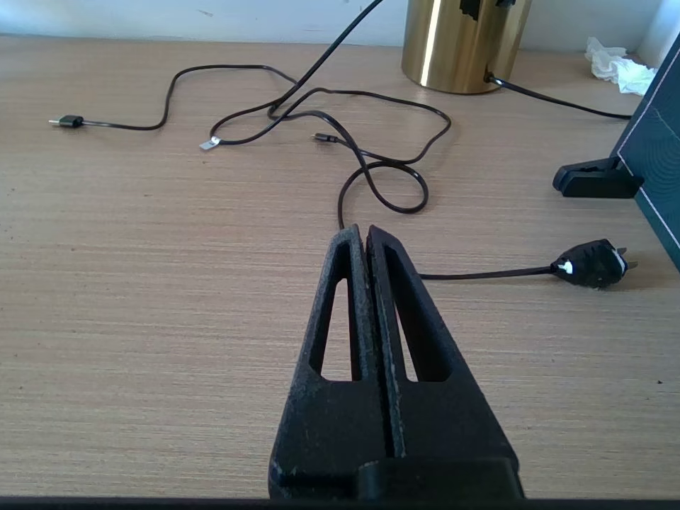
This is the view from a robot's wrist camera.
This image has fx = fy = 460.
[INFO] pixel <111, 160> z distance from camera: 393 millimeters.
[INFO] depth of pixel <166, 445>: 231 millimeters.
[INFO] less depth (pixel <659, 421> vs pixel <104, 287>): Pixel <659, 421>.
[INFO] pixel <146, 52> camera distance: 533 millimeters.
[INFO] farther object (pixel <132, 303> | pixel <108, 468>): Pixel <132, 303>.
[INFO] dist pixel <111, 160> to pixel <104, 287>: 148 millimeters.
